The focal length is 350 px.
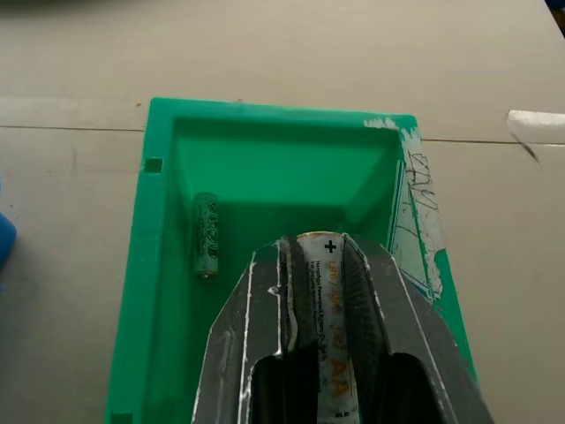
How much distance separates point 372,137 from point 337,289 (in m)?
0.08

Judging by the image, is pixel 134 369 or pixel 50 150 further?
pixel 50 150

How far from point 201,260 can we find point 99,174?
92mm

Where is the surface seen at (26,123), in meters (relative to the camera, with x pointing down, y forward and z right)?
(-0.054, 0.208, -0.152)

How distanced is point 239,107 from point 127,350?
0.10 m

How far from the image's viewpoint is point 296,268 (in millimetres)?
79

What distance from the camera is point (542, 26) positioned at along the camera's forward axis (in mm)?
323

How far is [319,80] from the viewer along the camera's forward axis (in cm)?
25.5

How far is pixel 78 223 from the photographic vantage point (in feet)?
0.61

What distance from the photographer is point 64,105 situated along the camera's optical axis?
21.7 cm

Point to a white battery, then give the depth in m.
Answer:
(330, 326), 0.083 m

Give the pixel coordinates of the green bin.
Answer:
(163, 265)

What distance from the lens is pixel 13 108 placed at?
0.693ft

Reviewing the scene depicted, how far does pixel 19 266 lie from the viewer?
17.3cm

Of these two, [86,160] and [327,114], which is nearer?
[327,114]

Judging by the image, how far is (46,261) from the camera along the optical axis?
0.576 feet

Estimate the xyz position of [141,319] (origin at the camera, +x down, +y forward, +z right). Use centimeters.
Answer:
(3.2, 10.3, -4.1)

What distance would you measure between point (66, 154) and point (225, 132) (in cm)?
12.0

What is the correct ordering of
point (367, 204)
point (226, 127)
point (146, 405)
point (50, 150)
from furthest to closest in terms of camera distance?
point (50, 150), point (367, 204), point (226, 127), point (146, 405)
